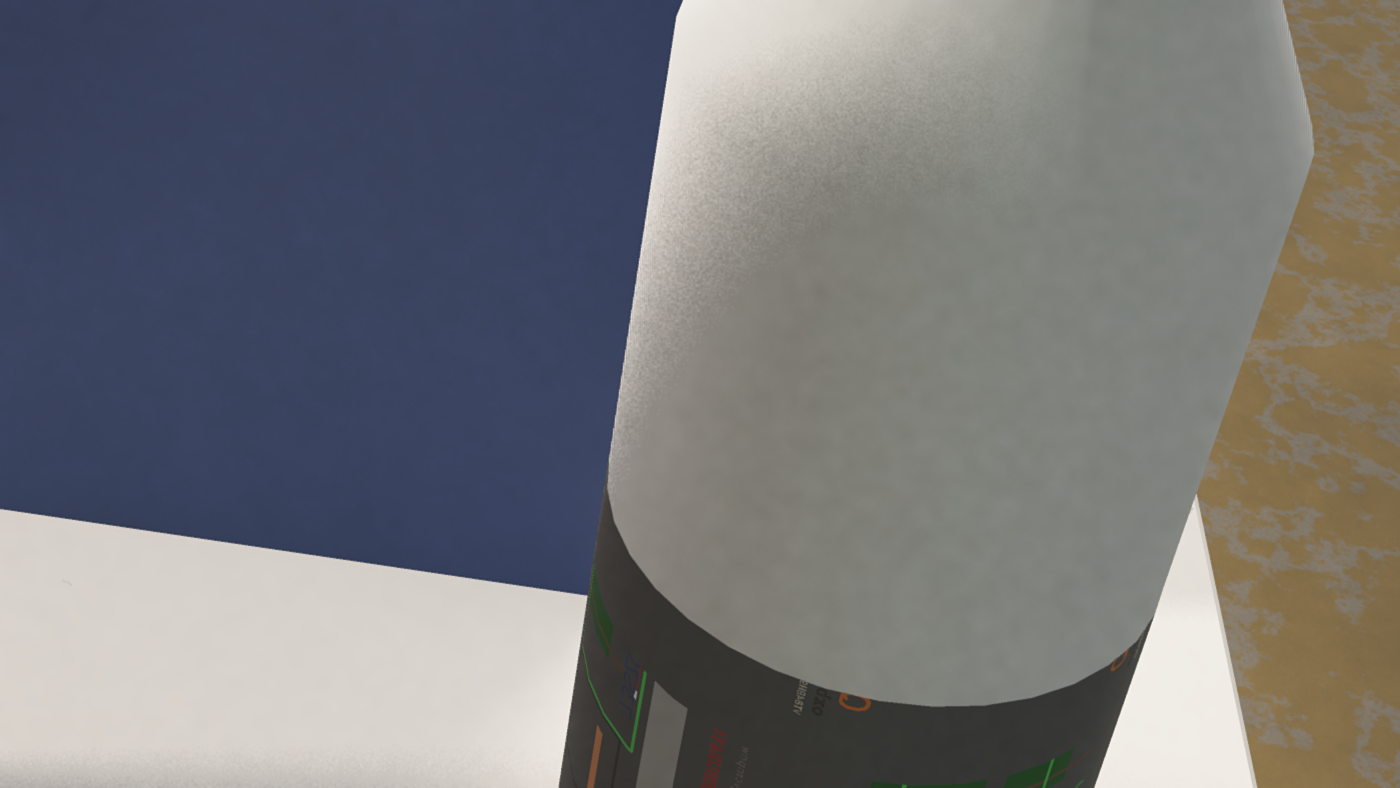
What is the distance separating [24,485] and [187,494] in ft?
0.129

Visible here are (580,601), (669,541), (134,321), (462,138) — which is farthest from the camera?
(580,601)

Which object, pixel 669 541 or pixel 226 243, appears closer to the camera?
pixel 669 541

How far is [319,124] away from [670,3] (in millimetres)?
81

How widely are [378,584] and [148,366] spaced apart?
0.076m

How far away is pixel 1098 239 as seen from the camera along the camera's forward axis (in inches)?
11.27

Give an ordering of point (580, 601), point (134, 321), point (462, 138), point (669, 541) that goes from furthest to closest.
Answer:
1. point (580, 601)
2. point (134, 321)
3. point (462, 138)
4. point (669, 541)

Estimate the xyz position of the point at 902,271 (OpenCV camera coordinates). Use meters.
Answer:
(0.025, -0.015, 0.290)

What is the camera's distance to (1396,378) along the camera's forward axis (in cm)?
221.8

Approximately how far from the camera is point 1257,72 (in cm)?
29.6

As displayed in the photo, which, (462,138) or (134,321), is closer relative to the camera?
(462,138)

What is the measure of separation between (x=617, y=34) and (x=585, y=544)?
0.449ft

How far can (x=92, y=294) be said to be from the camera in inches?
20.73

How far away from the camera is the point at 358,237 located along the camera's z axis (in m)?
0.513

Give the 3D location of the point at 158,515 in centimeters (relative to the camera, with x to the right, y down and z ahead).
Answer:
(-13.0, 2.9, 56.4)

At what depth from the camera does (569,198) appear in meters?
0.504

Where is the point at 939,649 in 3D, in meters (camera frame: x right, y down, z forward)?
(0.033, 0.035, 0.325)

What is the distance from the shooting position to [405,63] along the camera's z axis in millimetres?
487

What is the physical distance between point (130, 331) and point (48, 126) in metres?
0.054

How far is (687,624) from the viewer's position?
34.0 centimetres

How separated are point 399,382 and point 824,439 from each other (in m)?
0.243

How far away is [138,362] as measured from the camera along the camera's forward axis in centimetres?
53.7
